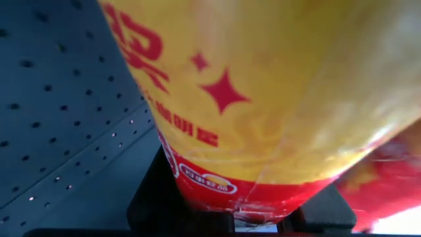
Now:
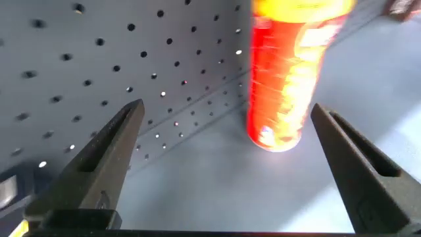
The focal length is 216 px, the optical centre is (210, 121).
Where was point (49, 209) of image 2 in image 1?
on the gripper
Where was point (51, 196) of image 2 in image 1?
on the gripper
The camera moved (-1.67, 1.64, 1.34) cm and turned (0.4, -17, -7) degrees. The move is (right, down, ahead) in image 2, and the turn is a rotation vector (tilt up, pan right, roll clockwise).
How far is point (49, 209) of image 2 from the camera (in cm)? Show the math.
Match in image 1: it moves with the camera, so can't triangulate
Depth ≈ 6.5 cm
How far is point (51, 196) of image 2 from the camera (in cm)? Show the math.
Match in image 1: it moves with the camera, so can't triangulate
Depth ≈ 6.9 cm
